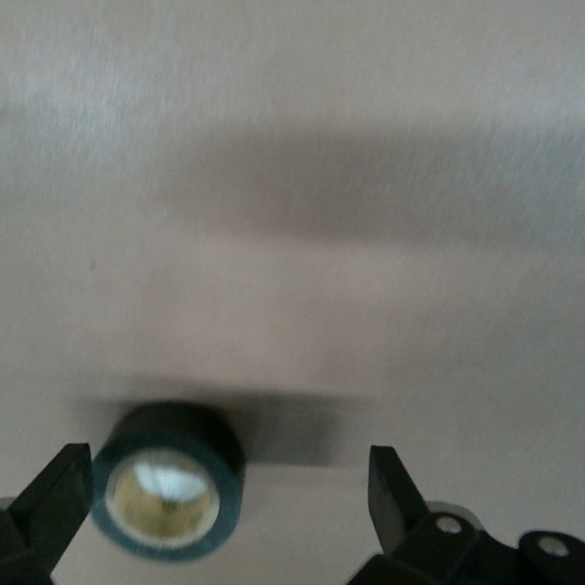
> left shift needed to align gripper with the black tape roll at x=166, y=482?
yes
